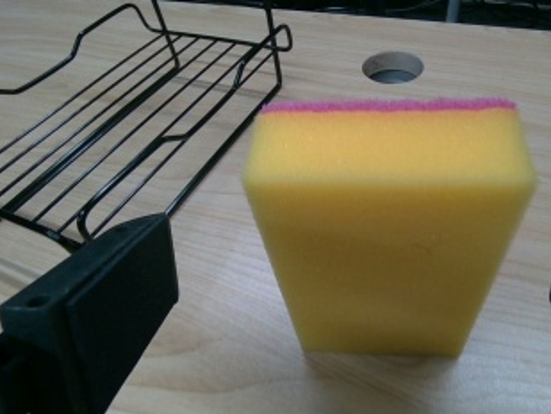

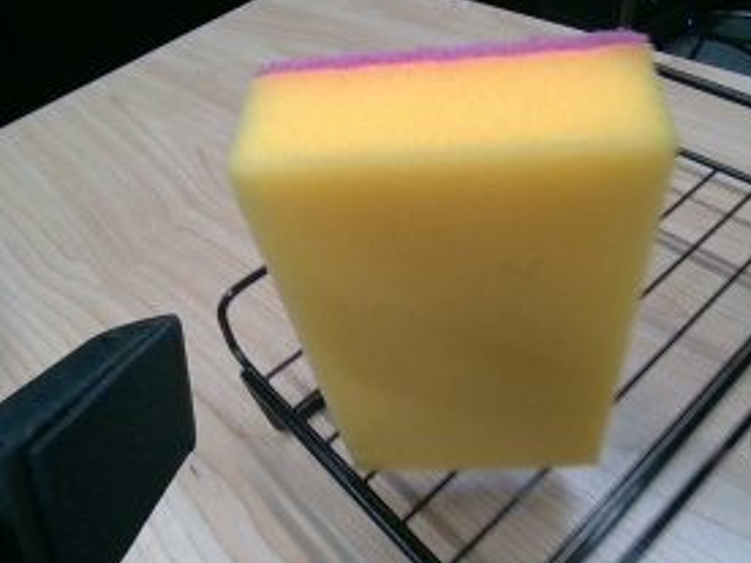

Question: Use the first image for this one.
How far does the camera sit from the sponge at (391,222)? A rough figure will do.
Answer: 0.10 m.

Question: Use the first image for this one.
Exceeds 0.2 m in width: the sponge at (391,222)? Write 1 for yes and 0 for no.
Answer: 0

